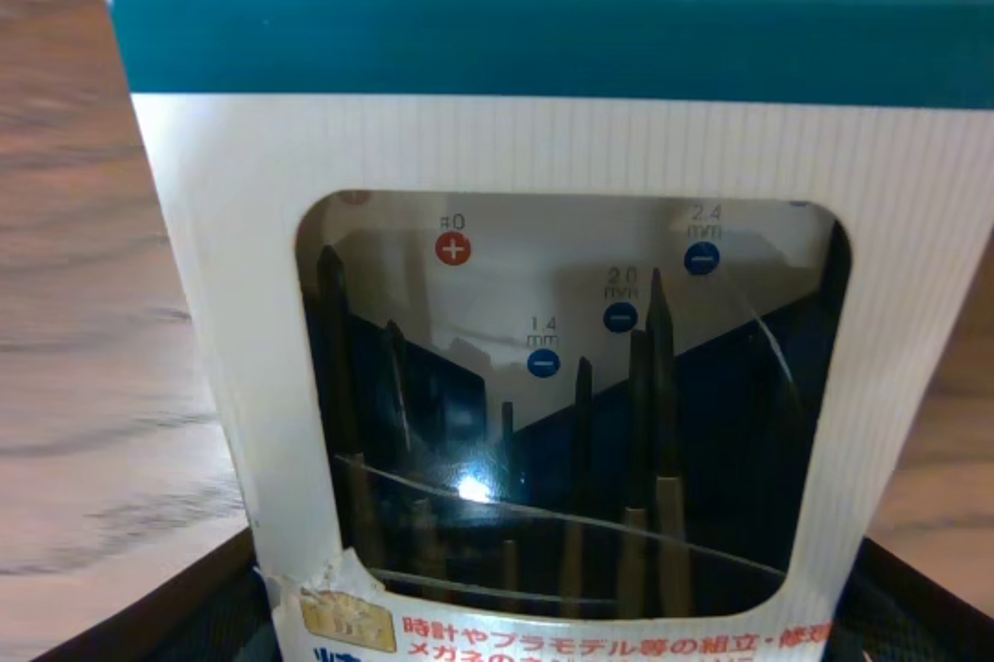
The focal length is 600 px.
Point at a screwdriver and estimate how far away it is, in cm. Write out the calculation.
Position in the image: (329, 271)
Edge pixels: (320, 254), (365, 564)
Span in pixels = √((365 - 320)² + (564 - 254)²) = 313 px
Real span ≈ 3.6 cm
Depth = focal length · real span / span in pixels = 600 · 3.6 / 313 = 6.9 cm
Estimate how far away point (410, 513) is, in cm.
7.0
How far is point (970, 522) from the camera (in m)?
0.10
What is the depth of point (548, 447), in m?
0.07
